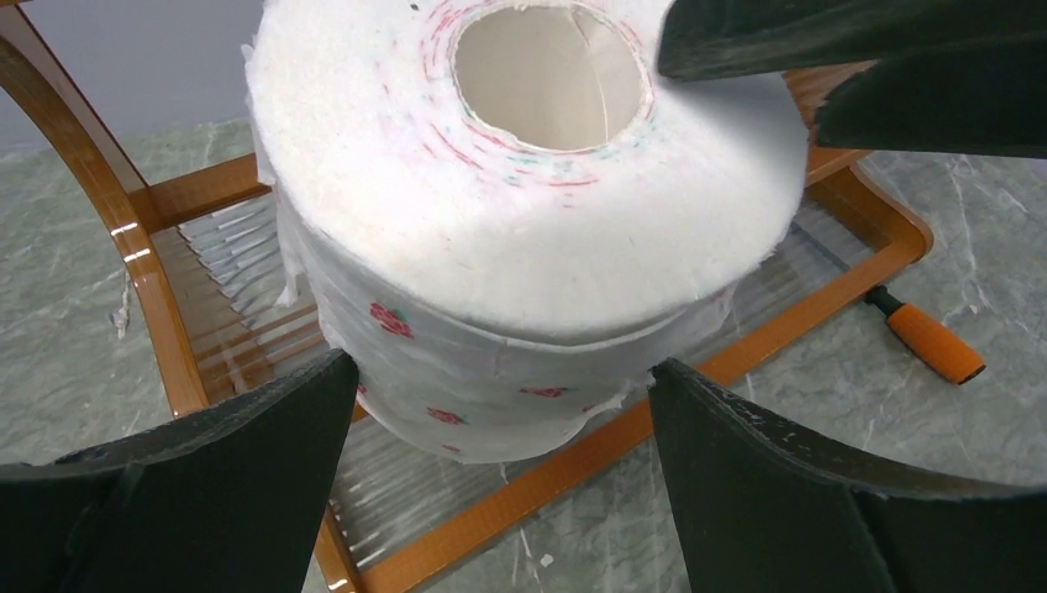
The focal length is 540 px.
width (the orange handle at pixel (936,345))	2.7 cm.
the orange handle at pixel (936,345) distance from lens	38.1 cm.
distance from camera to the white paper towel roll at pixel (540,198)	9.3 cm.
